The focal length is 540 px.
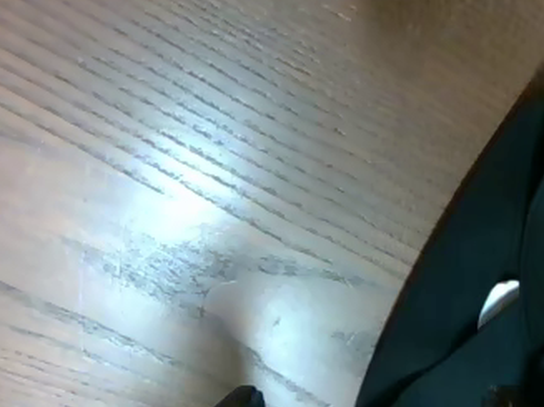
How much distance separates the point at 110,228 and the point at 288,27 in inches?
4.25

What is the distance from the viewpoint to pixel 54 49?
0.21 metres

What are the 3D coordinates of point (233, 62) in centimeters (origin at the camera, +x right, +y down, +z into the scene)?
(-1.3, -5.1, 20.5)

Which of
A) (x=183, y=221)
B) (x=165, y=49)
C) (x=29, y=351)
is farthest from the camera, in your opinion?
(x=29, y=351)

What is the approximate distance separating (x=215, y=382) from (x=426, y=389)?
0.10 metres

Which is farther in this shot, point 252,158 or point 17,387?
point 17,387

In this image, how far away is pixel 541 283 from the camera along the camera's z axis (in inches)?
8.50

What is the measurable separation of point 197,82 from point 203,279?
0.275 feet

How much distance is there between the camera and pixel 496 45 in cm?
19.2

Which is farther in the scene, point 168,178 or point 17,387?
point 17,387

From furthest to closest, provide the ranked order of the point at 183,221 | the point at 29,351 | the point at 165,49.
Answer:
1. the point at 29,351
2. the point at 183,221
3. the point at 165,49

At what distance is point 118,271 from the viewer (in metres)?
0.24

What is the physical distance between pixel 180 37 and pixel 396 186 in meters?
0.10

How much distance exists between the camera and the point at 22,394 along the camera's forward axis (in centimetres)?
27.1

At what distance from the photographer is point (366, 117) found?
20.7 centimetres

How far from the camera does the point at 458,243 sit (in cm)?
21.9

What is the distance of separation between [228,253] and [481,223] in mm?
107

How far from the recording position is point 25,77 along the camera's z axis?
8.42 inches

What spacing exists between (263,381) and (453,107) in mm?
154

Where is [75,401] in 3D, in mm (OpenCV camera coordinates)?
(-90, 93, 270)

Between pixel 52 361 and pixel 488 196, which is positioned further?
pixel 52 361

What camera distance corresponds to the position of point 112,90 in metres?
0.21

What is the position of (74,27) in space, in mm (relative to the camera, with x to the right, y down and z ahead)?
(-67, -61, 206)
